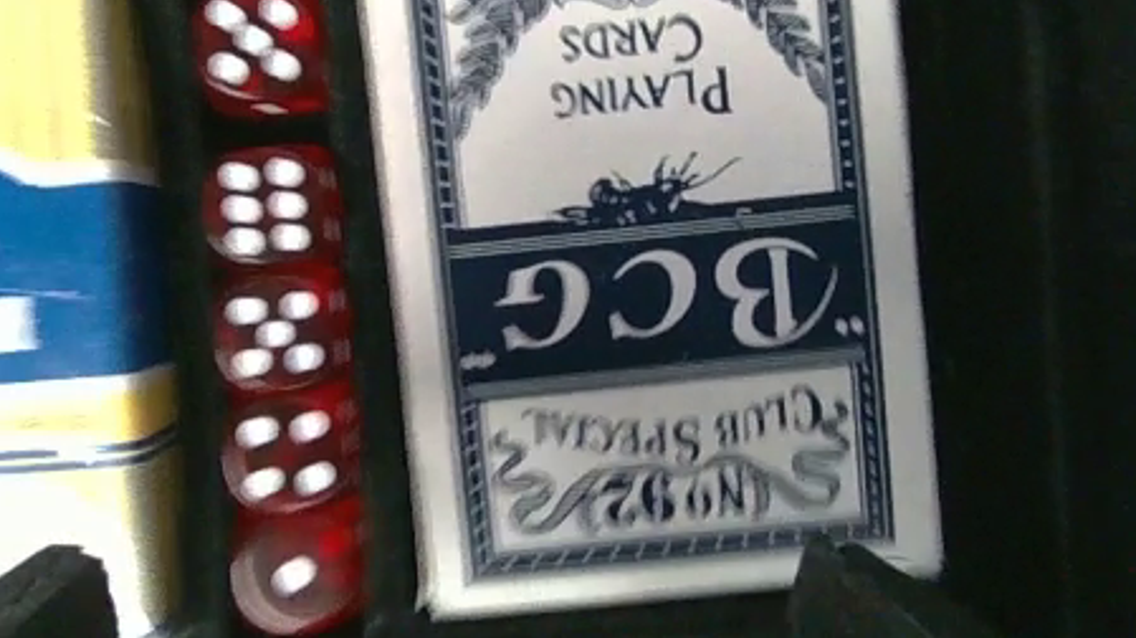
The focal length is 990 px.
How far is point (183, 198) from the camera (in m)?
0.132
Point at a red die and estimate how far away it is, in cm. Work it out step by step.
Position in the image: (256, 31)
Edges: (196, 49), (322, 49)
Size in the image = 322 − 196 = 126 px
Physical size ≈ 1.7 cm
Distance from the camera = focal length × physical size / size in the image = 990 × 1.7 / 126 = 13.4 cm
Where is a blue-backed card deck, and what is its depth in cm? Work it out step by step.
Position in the image: (638, 97)
Edges: (389, 261), (911, 211)
Size in the image = √((911 − 389)² + (261 − 211)²) = 524 px
Physical size ≈ 6.3 cm
Distance from the camera = focal length × physical size / size in the image = 990 × 6.3 / 524 = 11.9 cm
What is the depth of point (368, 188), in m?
0.128
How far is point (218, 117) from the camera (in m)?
0.135
